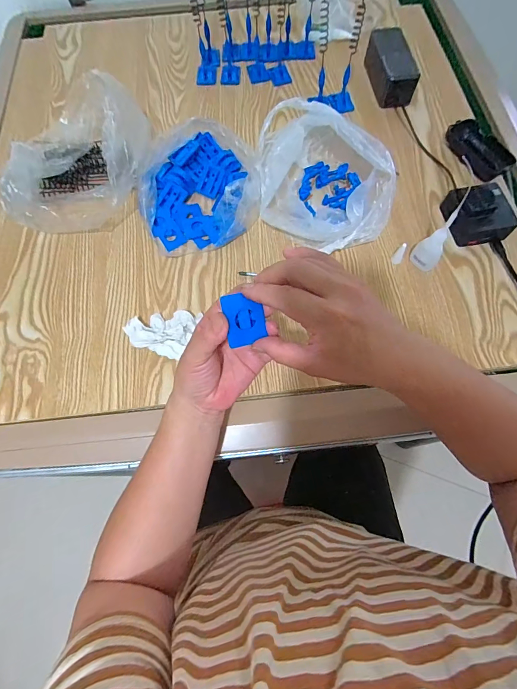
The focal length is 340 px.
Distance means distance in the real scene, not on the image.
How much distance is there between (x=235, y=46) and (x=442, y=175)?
0.45 meters

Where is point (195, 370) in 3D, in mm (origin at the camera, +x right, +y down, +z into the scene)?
(-57, 24, 308)

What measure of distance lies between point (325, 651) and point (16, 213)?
1.918ft

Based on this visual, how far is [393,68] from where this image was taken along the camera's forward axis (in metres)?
0.55

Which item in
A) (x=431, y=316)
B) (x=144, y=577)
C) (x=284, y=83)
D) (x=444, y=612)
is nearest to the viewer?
(x=444, y=612)

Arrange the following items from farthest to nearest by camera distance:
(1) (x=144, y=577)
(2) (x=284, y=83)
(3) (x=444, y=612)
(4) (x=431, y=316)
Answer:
(2) (x=284, y=83) > (4) (x=431, y=316) > (1) (x=144, y=577) > (3) (x=444, y=612)

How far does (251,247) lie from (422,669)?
0.45 m

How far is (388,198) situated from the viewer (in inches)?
18.12

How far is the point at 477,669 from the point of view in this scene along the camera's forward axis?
194mm

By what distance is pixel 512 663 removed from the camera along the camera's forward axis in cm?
19.2

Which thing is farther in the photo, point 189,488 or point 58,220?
point 58,220

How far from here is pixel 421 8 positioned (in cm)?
67.3

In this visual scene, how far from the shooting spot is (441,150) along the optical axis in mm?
548

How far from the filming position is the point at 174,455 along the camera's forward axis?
1.078ft

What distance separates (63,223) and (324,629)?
1.836 ft

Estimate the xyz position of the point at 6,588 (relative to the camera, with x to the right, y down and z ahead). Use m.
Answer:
(-0.973, 0.943, 1.322)

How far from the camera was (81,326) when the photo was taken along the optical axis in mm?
453

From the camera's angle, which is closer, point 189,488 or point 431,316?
point 189,488

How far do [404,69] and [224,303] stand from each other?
55.3 centimetres

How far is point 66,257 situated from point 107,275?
7.0 centimetres

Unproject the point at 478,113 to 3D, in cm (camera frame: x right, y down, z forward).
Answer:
(38.1, -39.9, 59.2)

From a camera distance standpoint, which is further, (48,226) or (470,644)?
(48,226)

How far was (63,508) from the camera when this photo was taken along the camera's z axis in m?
1.50
